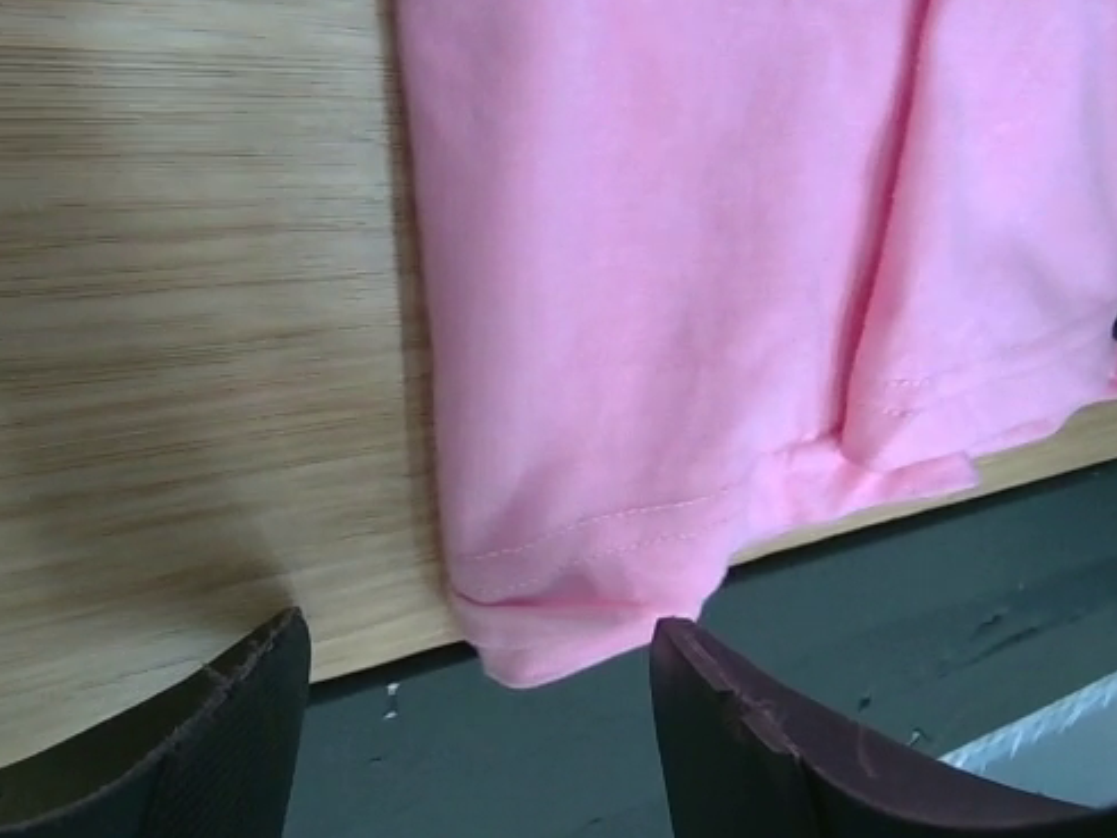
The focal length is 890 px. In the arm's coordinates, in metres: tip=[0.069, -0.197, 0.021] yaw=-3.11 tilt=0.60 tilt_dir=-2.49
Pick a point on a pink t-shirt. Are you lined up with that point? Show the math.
Pink t-shirt: at (782, 246)
Where the gripper would land if lowered straight down: (456, 607)
Offset right in the image ≈ 0.062 m
Offset up in the image ≈ 0.056 m
Image right, in the arm's axes = (cos(yaw), sin(yaw)) = (cos(-3.11), sin(-3.11)) = (-1.000, -0.032)
Image up, in the arm's axes = (-sin(yaw), cos(yaw)) = (0.032, -1.000)
Move = offset right × image right + offset up × image up = 0.062 × (-1.000, -0.032) + 0.056 × (0.032, -1.000) = (-0.060, -0.058) m
New position = tip + move = (0.069, -0.197) + (-0.060, -0.058) = (0.009, -0.255) m
Length of the move = √((-0.060)² + (-0.058)²) = 0.083 m
Lined up (within 0.02 m)? 0.083 ≥ 0.02, so no
